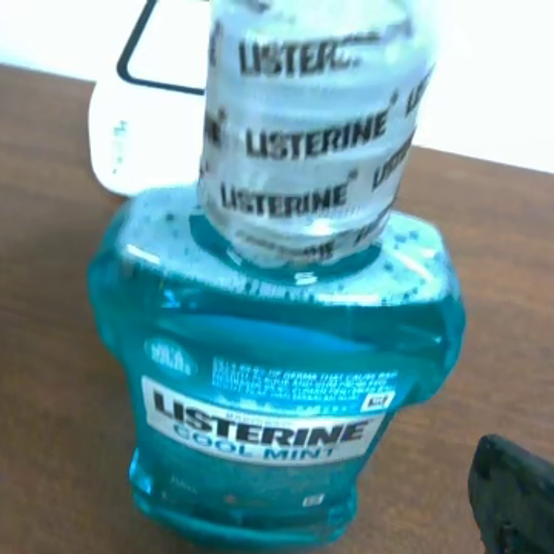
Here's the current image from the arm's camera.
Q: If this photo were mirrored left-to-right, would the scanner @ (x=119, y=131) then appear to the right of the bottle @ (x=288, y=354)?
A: Yes.
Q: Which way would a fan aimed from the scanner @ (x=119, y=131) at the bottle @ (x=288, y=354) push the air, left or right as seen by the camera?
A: Right.
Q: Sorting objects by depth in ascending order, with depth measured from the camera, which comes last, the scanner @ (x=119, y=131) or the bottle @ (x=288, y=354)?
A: The scanner.
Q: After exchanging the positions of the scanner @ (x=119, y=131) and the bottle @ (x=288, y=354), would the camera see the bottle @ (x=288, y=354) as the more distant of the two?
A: Yes.
